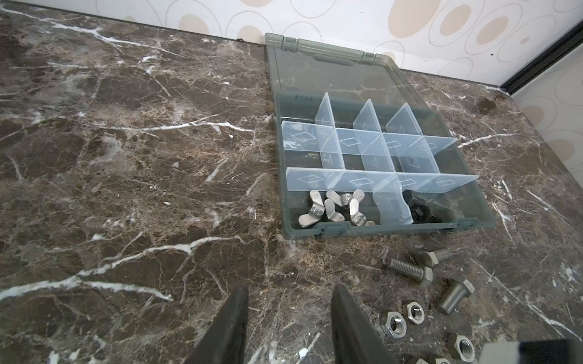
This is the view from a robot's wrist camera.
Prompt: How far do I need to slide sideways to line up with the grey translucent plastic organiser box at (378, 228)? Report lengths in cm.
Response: Just about 10.2 centimetres to the right.

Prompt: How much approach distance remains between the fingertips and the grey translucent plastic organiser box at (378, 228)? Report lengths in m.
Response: That'd be 0.124 metres.

